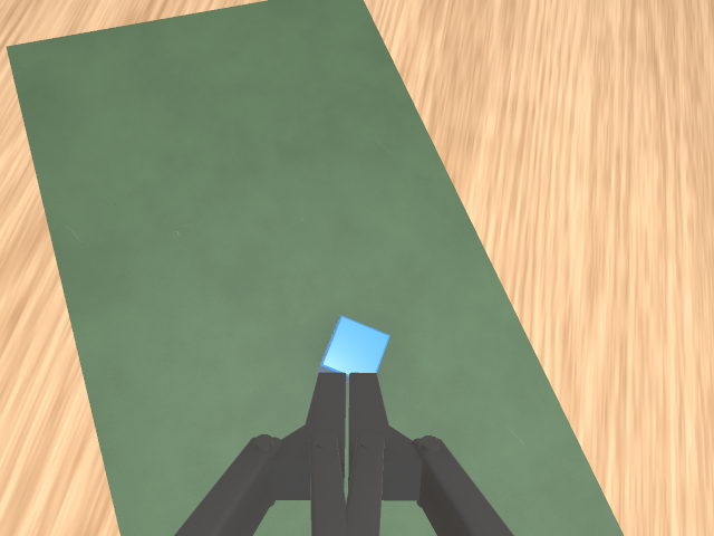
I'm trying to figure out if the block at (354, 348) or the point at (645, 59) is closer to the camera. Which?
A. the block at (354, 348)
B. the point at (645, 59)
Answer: A
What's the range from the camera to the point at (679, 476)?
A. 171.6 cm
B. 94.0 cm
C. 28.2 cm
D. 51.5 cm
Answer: C
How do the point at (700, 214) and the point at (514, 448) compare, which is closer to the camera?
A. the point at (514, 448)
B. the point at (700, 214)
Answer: A
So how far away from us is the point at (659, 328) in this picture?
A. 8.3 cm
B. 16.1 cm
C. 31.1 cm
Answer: C
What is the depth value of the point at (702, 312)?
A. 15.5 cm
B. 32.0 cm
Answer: B
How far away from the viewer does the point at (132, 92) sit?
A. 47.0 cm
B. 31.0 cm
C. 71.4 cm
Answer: B
